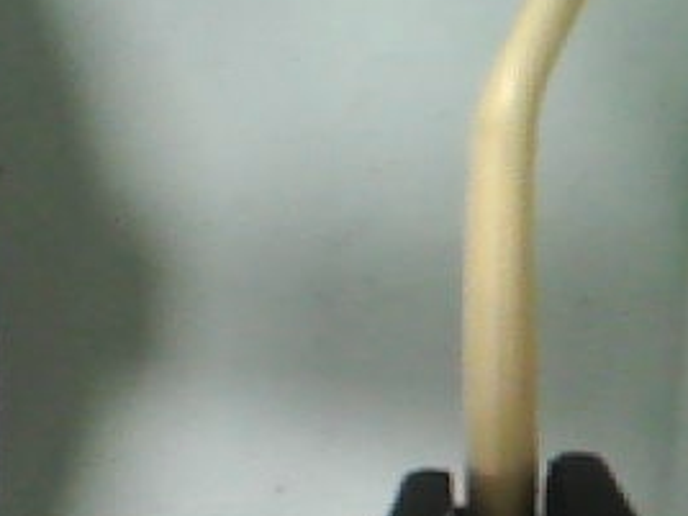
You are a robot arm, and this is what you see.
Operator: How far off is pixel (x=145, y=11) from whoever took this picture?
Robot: Around 17.2 cm
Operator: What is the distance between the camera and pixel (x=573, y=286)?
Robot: Around 16.7 cm
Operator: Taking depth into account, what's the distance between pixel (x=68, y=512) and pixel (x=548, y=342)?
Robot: Around 6.9 cm
